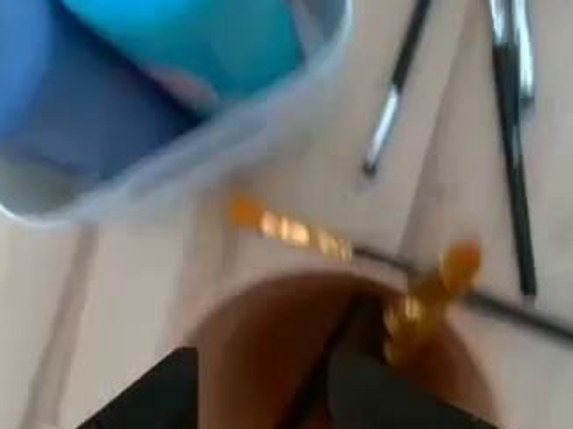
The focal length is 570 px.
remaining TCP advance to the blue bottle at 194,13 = 1.7 inches
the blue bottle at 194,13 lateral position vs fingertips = Left by 0.6 inches
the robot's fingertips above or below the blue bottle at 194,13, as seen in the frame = Below
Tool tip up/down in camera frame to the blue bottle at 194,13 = Up
